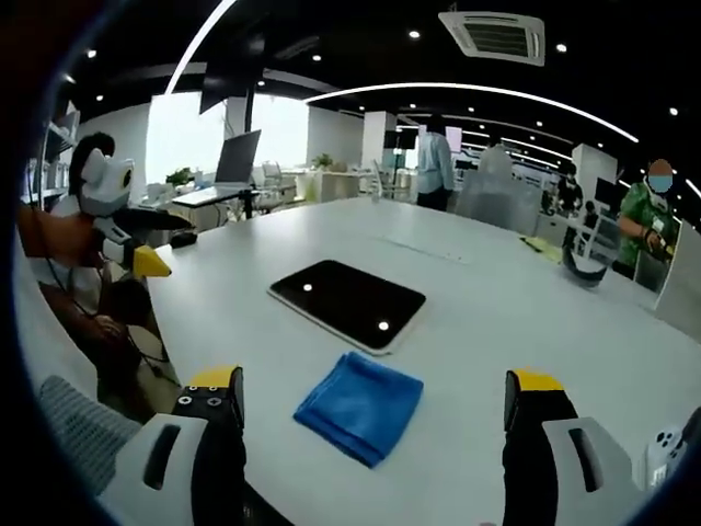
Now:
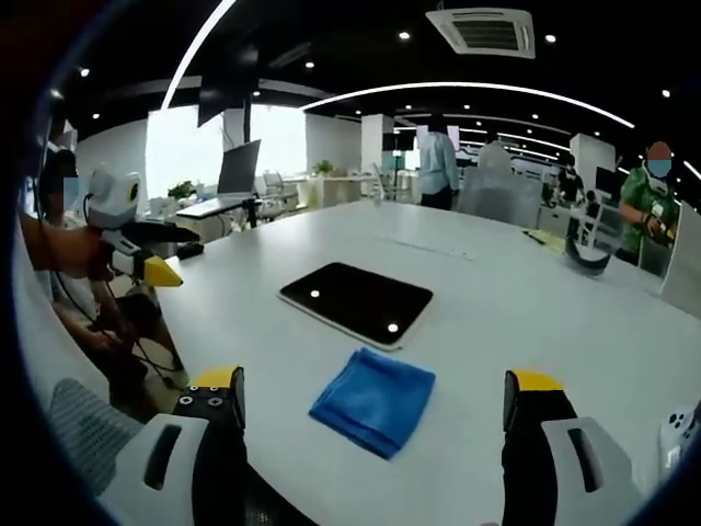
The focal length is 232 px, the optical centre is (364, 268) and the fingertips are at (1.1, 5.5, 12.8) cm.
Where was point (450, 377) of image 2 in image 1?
[441, 383]
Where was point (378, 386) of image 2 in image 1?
[365, 393]
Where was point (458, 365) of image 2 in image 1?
[450, 370]
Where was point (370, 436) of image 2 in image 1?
[355, 444]
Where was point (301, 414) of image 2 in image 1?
[286, 417]
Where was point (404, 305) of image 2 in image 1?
[396, 308]
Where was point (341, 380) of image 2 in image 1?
[327, 384]
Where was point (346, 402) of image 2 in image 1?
[332, 408]
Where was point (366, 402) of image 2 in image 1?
[352, 409]
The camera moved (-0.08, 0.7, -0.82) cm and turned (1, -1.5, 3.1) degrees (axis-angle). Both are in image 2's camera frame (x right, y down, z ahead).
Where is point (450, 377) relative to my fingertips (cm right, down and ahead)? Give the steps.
Same point in image 1: (441, 383)
Lens distortion: too large to triangulate
Depth ≈ 23.1 cm
Right of the camera ≈ 9.8 cm
Down from the camera ≈ 12.5 cm
Offset = (right, down, depth) − fingertips = (9.8, 12.5, 23.1) − (1.1, 5.5, 12.8) = (8.7, 7.0, 10.3) cm
Between the fingers? no
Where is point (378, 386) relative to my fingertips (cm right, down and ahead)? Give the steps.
Same point in image 1: (365, 393)
Lens distortion: too large to triangulate
Depth ≈ 21.2 cm
Right of the camera ≈ 1.4 cm
Down from the camera ≈ 12.0 cm
Offset = (right, down, depth) − fingertips = (1.4, 12.0, 21.2) − (1.1, 5.5, 12.8) = (0.3, 6.5, 8.4) cm
Between the fingers? no
